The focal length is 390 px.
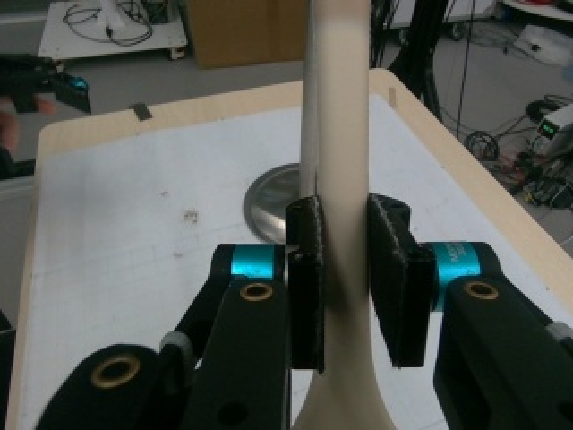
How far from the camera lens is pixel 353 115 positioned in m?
0.096

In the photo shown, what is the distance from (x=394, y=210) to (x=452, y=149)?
0.542m

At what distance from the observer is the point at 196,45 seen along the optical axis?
184.8 cm

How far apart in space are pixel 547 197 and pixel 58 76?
151.1cm

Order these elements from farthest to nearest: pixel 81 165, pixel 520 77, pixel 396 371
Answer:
pixel 520 77 → pixel 81 165 → pixel 396 371

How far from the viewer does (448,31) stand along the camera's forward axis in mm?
2261

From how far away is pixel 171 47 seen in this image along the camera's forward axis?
1.912 meters

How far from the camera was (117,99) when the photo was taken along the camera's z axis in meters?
1.753

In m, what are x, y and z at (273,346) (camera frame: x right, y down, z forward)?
(-0.002, 0.019, 0.056)

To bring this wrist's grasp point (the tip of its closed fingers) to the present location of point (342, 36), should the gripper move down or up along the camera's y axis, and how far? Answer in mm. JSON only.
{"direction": "up", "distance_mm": 49}

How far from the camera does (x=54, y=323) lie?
1.233ft

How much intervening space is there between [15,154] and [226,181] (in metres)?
1.386

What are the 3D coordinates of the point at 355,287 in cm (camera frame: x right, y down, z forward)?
(1.9, 2.0, 10.4)

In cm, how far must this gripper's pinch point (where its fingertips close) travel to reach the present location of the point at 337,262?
1.1

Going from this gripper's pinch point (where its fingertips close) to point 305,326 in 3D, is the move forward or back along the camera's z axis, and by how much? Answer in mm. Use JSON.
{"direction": "back", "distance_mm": 35}

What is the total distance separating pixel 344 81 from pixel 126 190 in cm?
45.1

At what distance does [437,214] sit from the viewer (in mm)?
468

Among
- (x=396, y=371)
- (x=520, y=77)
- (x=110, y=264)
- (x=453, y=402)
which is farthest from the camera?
(x=520, y=77)

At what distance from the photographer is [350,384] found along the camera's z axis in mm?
108

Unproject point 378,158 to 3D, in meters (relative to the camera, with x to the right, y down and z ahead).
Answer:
(0.128, -0.078, 0.535)

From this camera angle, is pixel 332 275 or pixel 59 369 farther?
pixel 59 369

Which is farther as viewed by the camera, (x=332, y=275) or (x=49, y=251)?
(x=49, y=251)

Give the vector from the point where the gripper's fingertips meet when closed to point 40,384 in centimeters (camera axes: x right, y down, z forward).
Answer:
(-22.3, 13.8, 22.8)

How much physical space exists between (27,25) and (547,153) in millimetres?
2704

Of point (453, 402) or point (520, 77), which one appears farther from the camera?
point (520, 77)

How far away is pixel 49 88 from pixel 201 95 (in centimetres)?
148.4

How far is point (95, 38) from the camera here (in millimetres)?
1948
